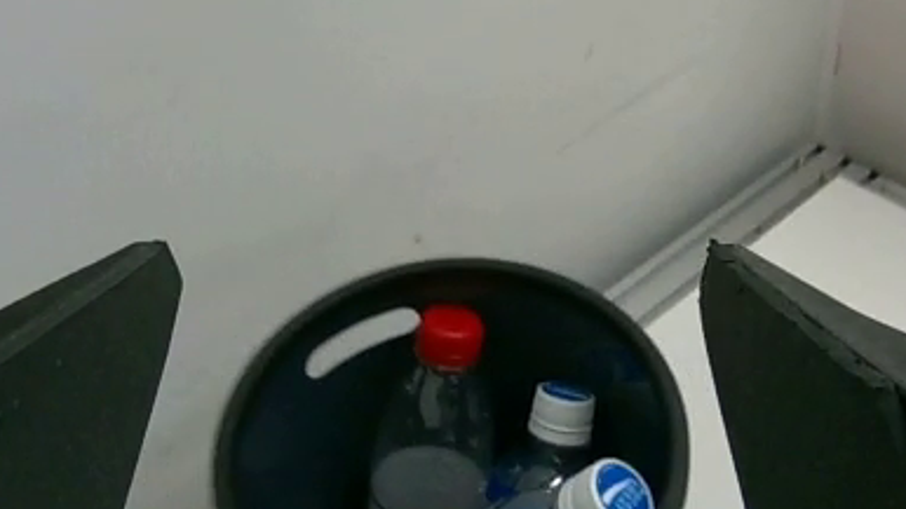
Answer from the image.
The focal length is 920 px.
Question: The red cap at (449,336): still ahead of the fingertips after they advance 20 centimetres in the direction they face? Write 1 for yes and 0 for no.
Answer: 0

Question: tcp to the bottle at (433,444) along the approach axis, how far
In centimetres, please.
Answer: 9.9 centimetres

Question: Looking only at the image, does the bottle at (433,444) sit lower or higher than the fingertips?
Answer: lower

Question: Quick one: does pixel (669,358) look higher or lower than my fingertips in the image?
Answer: lower

